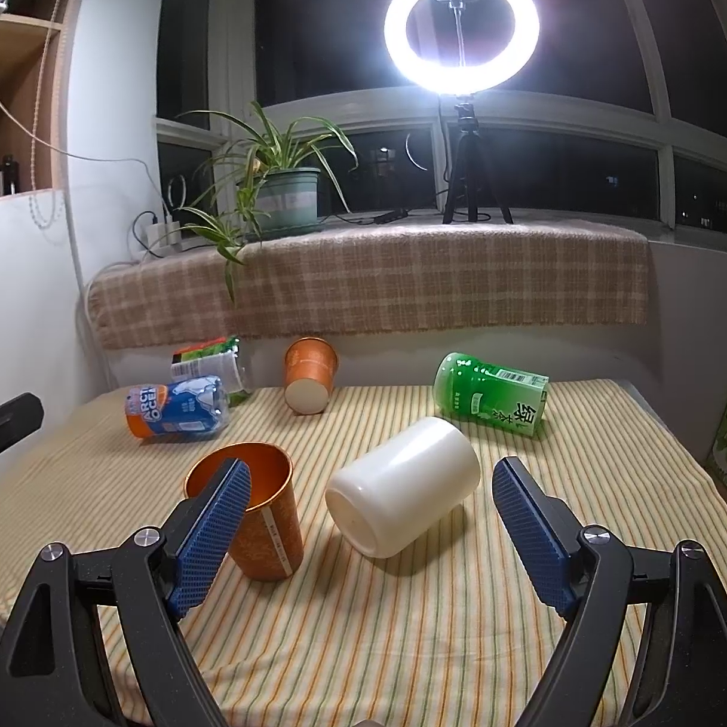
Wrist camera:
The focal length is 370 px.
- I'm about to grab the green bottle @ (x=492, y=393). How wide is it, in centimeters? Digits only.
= 6.3
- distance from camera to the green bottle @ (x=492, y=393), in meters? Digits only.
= 0.354
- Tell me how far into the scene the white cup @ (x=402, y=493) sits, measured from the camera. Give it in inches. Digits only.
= 8.6
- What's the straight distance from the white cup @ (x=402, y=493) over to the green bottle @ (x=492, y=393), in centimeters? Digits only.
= 17.6
